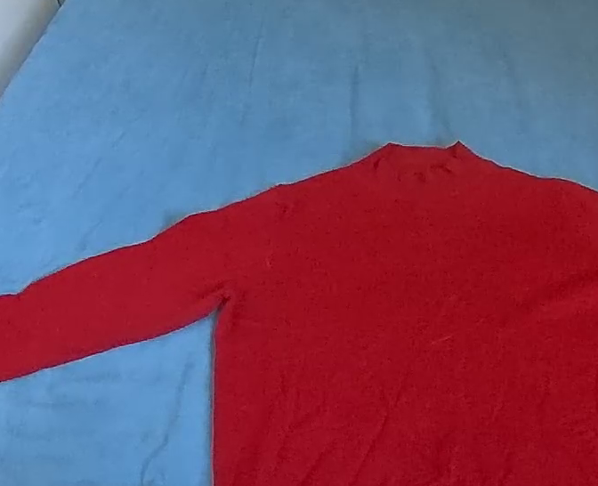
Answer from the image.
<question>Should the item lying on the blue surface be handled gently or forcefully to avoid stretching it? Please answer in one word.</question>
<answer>Gently</answer>
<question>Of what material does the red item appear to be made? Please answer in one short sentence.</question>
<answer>It appears to be made of a soft knitted fabric.</answer>
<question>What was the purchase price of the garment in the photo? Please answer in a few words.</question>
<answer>Cannot be determined from the photo.</answer>
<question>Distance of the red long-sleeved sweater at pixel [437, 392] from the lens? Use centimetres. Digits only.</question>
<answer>57.3</answer>
